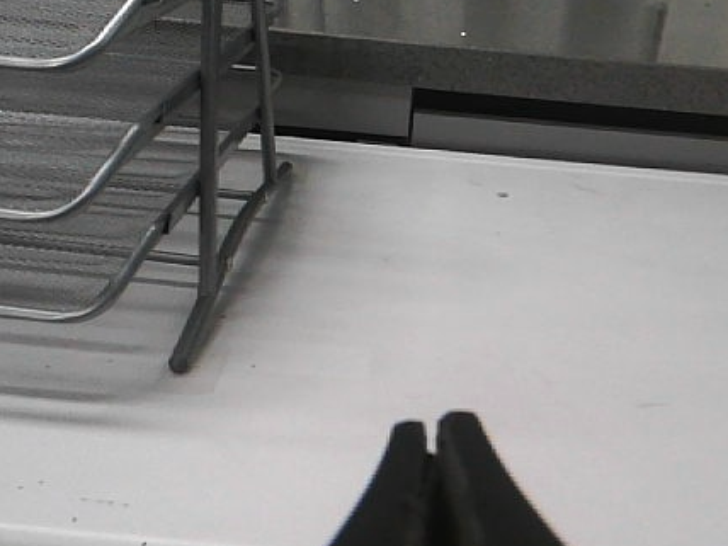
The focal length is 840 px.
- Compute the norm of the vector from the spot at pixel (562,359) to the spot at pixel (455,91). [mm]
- Approximately 320 millimeters
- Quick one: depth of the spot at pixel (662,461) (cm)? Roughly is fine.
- Approximately 39 centimeters
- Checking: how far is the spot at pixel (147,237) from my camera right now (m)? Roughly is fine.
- Approximately 0.42 meters
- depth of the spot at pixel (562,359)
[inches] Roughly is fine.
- Approximately 18 inches
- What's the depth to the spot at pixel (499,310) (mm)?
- Approximately 508 millimeters
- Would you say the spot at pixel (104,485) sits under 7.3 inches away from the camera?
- No
